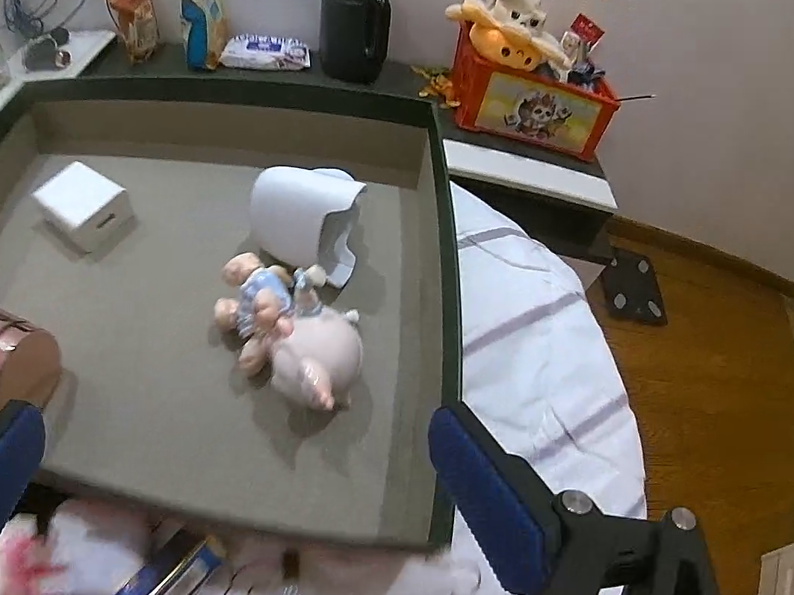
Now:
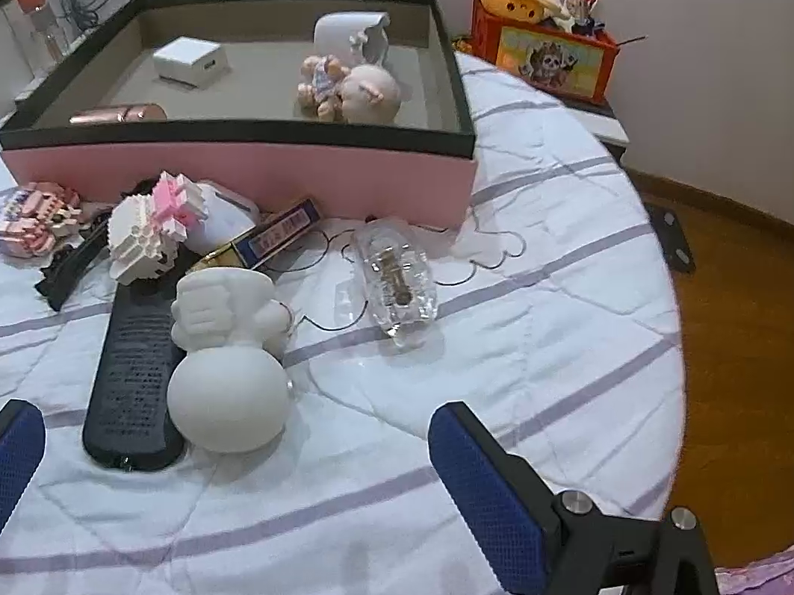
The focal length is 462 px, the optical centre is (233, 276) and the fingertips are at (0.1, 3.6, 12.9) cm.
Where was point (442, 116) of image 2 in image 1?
[421, 356]
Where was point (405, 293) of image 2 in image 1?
out of view
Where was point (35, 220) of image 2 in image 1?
out of view
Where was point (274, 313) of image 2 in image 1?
out of view
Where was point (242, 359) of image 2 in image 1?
out of view
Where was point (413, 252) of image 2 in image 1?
out of view
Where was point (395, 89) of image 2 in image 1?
[354, 364]
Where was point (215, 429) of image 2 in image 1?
out of view
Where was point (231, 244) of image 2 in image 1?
out of view
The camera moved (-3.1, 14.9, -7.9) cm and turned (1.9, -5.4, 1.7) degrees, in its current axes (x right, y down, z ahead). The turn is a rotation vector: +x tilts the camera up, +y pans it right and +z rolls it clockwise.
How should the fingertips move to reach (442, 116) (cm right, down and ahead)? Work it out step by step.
Same point in image 1: (421, 356)
Lens distortion: too large to triangulate
Estimated depth ≈ 27.1 cm
Right of the camera ≈ 13.9 cm
Down from the camera ≈ -10.6 cm
From the fingertips = (right, down, depth) - fingertips = (13.9, -10.6, 27.1) - (0.1, 3.6, 12.9) = (13.8, -14.2, 14.2) cm
Between the fingers? no
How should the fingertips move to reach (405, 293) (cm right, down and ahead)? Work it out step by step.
Same point in image 1: out of view, so can't triangulate
Estimated depth ≈ 18.0 cm
Right of the camera ≈ 7.1 cm
Down from the camera ≈ 0.7 cm
From the fingertips = (right, down, depth) - fingertips = (7.1, 0.7, 18.0) - (0.1, 3.6, 12.9) = (7.0, -2.9, 5.1) cm
Between the fingers? no
